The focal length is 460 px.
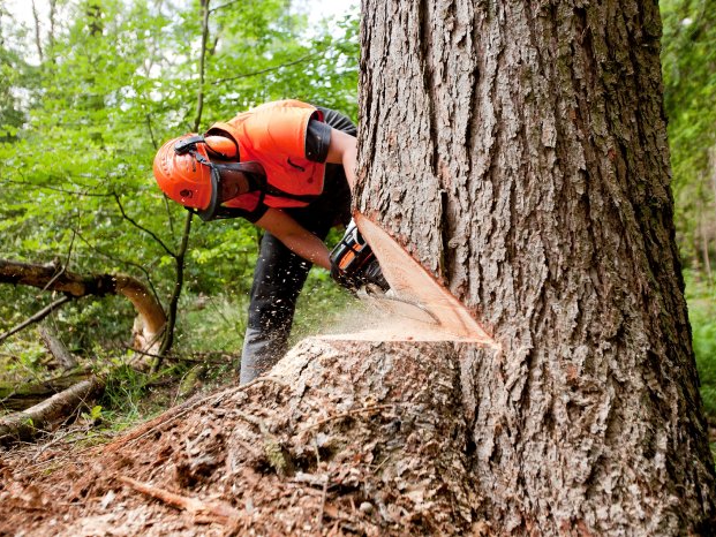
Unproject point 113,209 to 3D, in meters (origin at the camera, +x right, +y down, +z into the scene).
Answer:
(-2.44, -0.59, 4.61)

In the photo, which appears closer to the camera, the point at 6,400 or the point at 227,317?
the point at 6,400

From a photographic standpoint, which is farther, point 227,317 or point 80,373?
point 227,317

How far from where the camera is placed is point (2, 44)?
8.45 meters

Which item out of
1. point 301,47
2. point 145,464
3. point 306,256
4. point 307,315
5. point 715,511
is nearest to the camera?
point 715,511

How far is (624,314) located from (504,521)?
66 centimetres

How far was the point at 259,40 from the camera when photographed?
14.9 ft

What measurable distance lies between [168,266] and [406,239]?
471cm

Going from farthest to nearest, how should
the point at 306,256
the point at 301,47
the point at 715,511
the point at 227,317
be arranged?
1. the point at 227,317
2. the point at 301,47
3. the point at 306,256
4. the point at 715,511

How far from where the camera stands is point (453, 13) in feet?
4.28

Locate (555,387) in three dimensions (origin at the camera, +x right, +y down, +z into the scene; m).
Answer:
(0.53, 0.32, 1.22)

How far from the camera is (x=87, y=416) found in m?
2.68

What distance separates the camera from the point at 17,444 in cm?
239

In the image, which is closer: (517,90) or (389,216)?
(517,90)

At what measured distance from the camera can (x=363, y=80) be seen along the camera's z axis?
156 centimetres

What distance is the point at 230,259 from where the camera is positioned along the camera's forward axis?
17.5ft

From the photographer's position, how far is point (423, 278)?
1.46 metres

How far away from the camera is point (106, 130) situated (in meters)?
4.09

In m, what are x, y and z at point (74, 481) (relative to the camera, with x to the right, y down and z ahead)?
(-0.93, 0.70, 1.52)

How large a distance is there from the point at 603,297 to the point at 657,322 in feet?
0.55

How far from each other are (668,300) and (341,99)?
12.3 ft

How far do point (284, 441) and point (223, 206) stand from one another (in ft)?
5.92

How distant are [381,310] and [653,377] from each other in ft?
3.41
